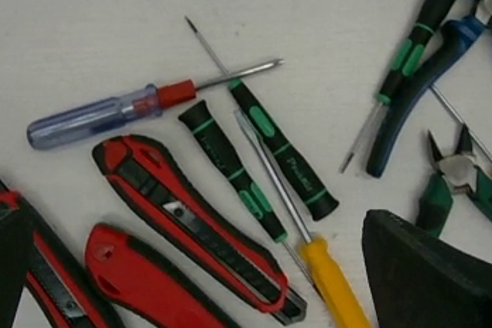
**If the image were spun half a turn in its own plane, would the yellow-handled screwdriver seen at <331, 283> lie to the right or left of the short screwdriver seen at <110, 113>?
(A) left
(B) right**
A

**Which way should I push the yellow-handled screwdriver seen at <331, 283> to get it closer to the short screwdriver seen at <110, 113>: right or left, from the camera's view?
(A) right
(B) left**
B

